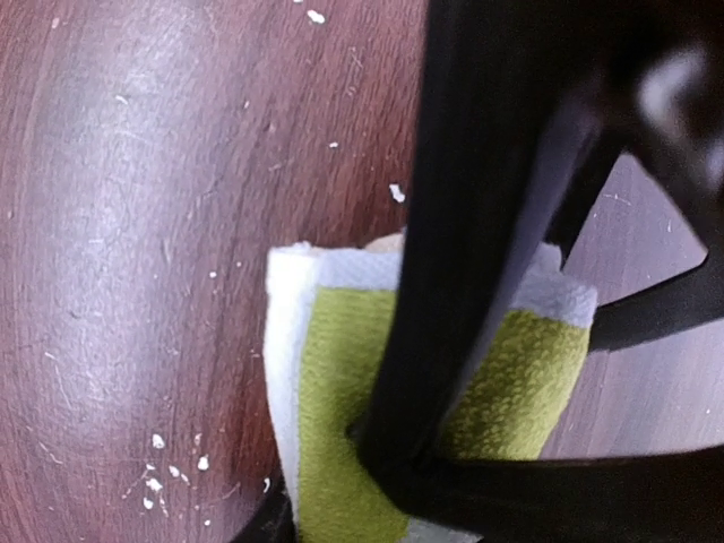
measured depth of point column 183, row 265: 7.9 cm
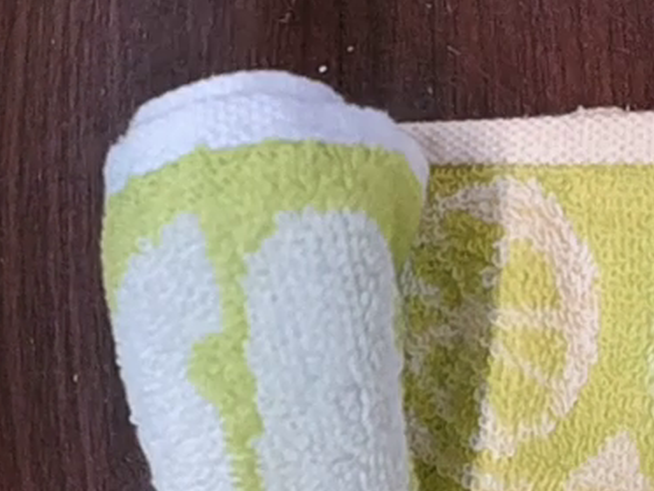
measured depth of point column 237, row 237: 6.2 cm
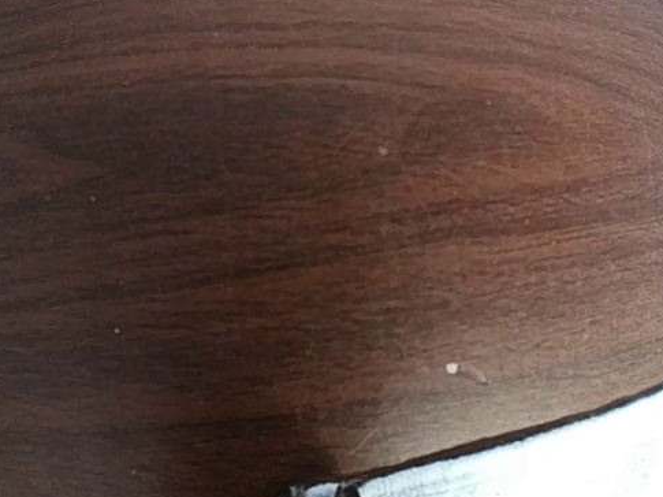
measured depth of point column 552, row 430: 10.1 cm
